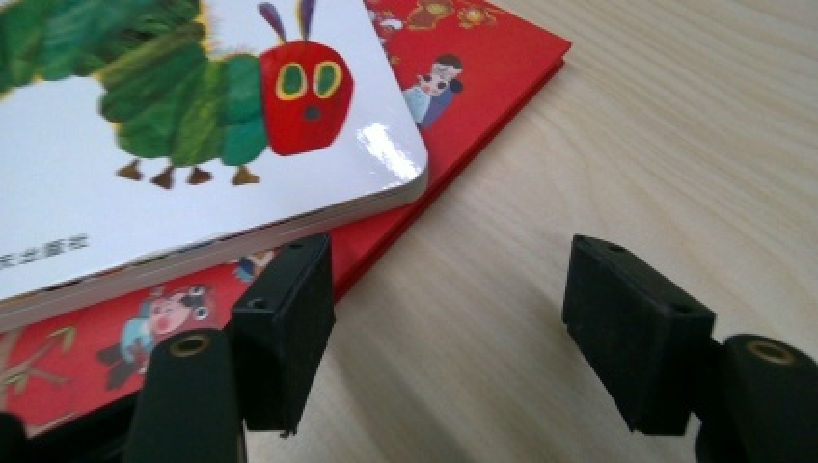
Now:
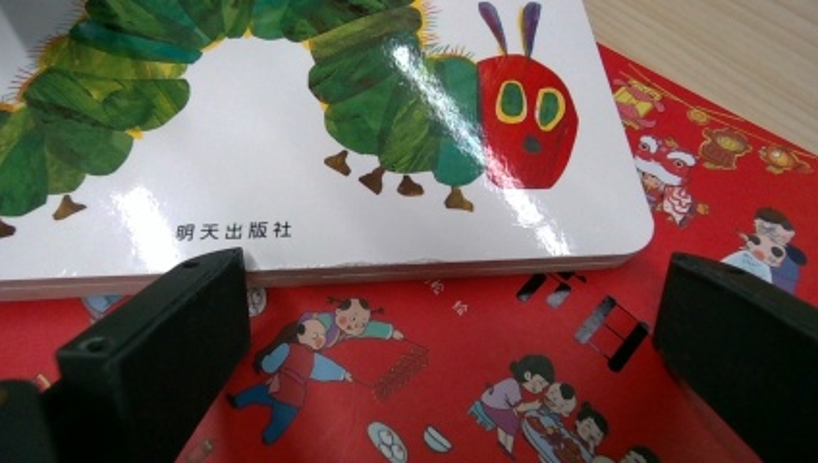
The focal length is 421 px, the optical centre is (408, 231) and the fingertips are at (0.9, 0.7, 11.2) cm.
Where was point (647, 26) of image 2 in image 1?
out of view
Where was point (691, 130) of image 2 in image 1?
[408, 1]
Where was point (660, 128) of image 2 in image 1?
[383, 3]
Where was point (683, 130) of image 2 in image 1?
[402, 2]
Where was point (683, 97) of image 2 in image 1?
out of view
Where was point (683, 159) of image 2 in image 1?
[393, 24]
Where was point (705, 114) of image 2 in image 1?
out of view
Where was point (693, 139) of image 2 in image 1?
[407, 8]
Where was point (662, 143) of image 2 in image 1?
[380, 14]
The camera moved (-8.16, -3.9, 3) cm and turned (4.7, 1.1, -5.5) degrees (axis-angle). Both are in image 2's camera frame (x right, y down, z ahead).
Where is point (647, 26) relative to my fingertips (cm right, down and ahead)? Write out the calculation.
Same point in image 1: out of view, so can't triangulate
Depth ≈ 17.2 cm
Right of the camera ≈ 9.9 cm
Down from the camera ≈ -8.5 cm
Offset = (right, down, depth) − fingertips = (9.9, -8.5, 17.2) − (0.9, 0.7, 11.2) = (9.0, -9.2, 6.0) cm
Would the fingertips close on that exact spot? no
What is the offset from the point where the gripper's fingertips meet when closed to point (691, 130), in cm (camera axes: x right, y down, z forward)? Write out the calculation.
Same point in image 1: (408, 1)
Lens distortion: small
With the camera's turn undone = (408, 1) rotated by (-4.7, -1.1, 5.5) degrees = (420, 45)
Parallax in x = 420 − 691 = -271 px
Pixels from centre = 420 − 408 = 12 px
Depth = (focal length × move right − pixels from centre × move ahead) / parallax = (421 × (-8.16) − 12 × 3) / (-271) = (-3435.36 − 36) / (-271) = -3471.36 / (-271) = 12.8 cm
Right of the camera = (x − centre x) × depth / focal length = (691 − 408) × 12.8 / 421 = 8.6 cm
Down from the camera = (y − centre y) × depth / focal length = (130 − 231) × 12.8 / 421 = -3.1 cm
Offset = (right, down, depth) − fingertips = (8.6, -3.1, 12.8) − (0.9, 0.7, 11.2) = (7.7, -3.8, 1.6) cm
Would the fingertips close on that exact spot? no
